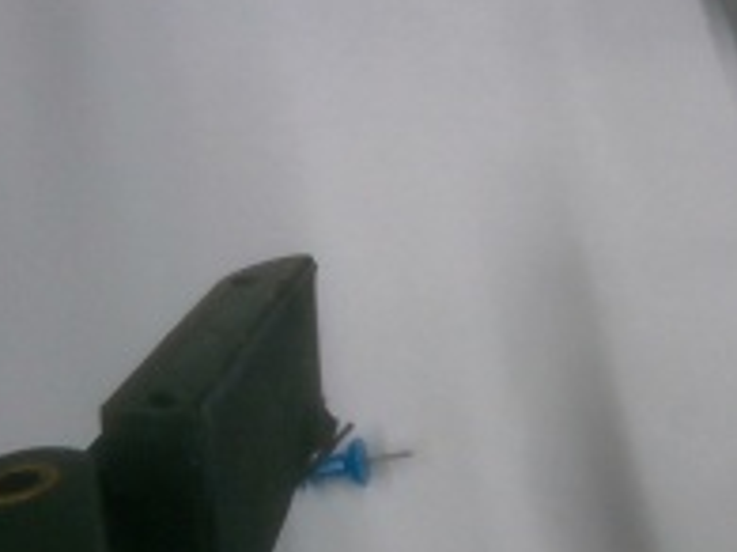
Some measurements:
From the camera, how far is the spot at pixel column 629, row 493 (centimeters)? I'd estimate 15.3 cm.
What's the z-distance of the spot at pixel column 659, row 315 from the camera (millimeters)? Approximately 159 mm.
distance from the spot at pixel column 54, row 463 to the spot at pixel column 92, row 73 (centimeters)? Approximately 13.4 cm.
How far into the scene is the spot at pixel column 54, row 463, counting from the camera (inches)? Looks like 2.9 in.
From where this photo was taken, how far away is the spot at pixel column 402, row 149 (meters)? I'd say 0.175 m.
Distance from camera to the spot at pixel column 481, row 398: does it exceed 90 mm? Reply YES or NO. YES
